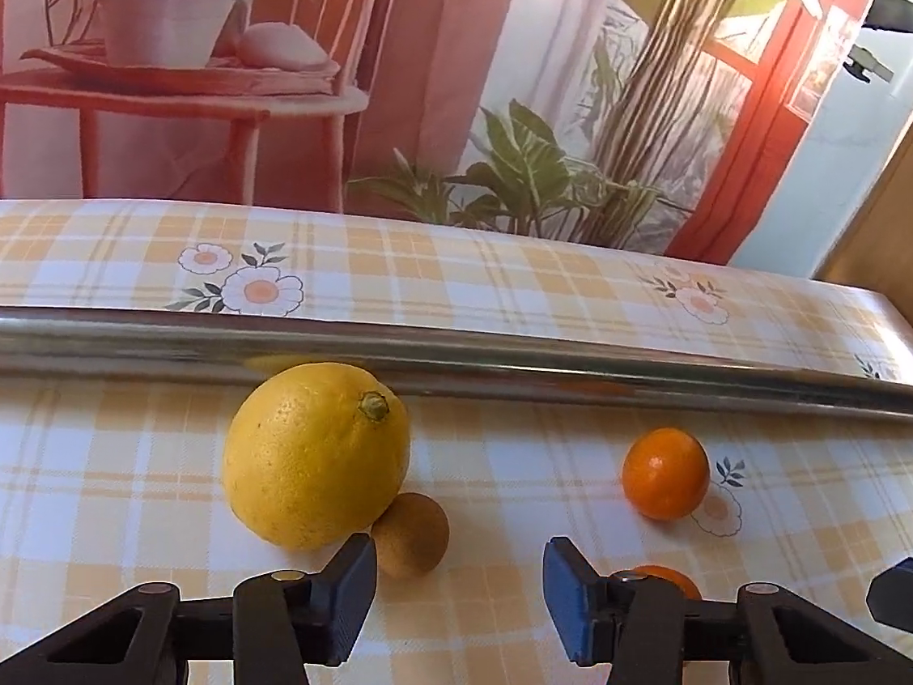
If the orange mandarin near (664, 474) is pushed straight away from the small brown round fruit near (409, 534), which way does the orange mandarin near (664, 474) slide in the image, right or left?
right
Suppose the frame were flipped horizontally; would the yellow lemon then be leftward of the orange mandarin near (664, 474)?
no
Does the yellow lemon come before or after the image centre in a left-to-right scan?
before
